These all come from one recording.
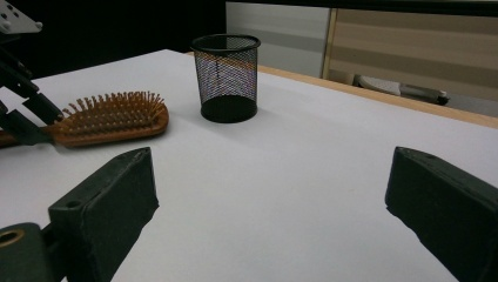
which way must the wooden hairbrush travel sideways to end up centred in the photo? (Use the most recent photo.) Right
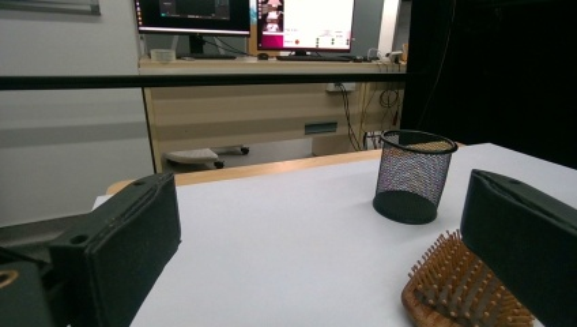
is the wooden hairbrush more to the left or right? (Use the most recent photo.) Right
